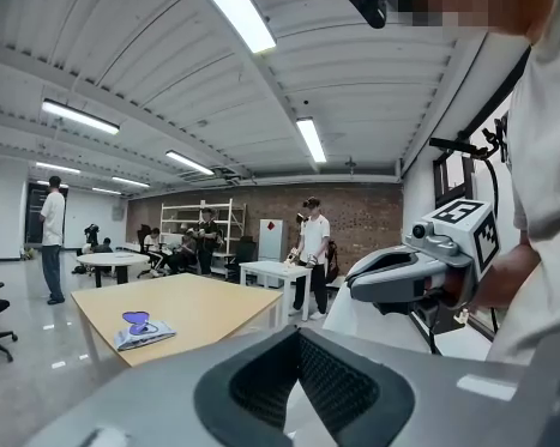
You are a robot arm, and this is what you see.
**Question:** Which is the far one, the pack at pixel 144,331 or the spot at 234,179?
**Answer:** The spot at 234,179.

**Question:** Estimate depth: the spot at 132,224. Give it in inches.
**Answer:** 223.7in.

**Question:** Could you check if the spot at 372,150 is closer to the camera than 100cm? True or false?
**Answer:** False.

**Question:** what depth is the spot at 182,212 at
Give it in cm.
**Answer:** 502.8cm.

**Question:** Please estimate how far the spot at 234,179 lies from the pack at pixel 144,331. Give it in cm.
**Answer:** 446.2cm.

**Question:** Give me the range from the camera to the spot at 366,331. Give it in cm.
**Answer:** 192.5cm.

